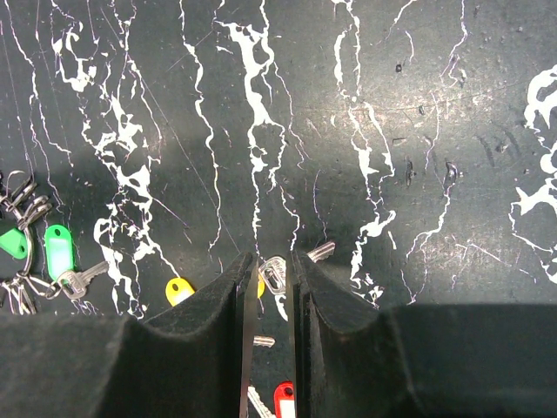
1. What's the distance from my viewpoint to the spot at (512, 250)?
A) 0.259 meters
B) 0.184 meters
B) 0.184 meters
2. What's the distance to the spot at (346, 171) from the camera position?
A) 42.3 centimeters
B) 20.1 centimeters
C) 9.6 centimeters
B) 20.1 centimeters
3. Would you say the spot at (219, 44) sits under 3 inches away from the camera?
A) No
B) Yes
A) No
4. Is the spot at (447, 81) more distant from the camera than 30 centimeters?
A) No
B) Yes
A) No
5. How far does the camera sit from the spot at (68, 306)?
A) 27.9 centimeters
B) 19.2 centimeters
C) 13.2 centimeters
A) 27.9 centimeters
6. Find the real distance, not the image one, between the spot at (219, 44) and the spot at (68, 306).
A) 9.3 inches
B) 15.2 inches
A) 9.3 inches
